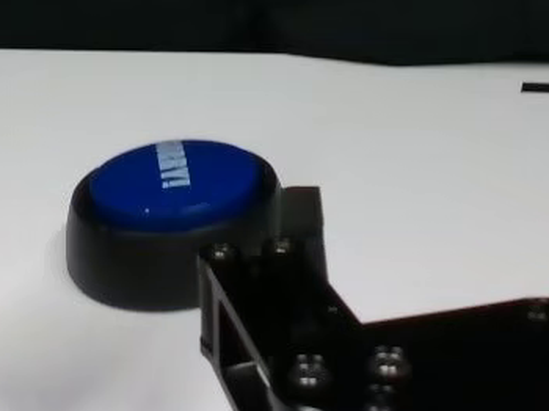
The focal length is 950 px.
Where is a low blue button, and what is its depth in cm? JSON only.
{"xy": [170, 187], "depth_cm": 34.5}
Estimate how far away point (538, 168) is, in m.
0.43
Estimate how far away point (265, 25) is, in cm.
60.6
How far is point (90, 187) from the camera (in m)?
0.36
